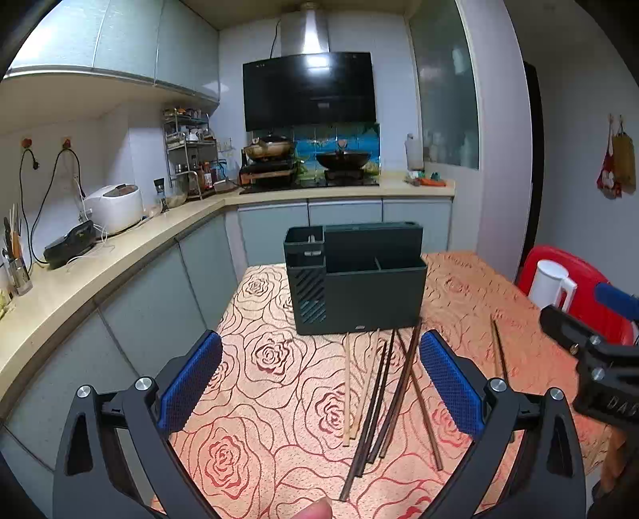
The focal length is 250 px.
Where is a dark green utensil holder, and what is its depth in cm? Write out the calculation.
Position in the image: (356, 280)
Edge pixels: (288, 282), (426, 273)
Size in the image = √((426 − 288)² + (282 − 273)²) = 138 px
Actual size ≈ 20.6 cm
Depth = focal length × actual size ÷ size in the image = 250 × 20.6 ÷ 138 = 37.3 cm
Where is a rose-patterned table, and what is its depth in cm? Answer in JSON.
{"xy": [280, 359], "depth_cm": 35.1}
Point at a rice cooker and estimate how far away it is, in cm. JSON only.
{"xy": [116, 208], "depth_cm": 74.7}
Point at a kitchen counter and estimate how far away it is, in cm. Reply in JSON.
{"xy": [120, 248], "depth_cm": 60.8}
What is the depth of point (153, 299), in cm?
64.9
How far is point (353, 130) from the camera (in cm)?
149.4
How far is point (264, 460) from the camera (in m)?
0.20
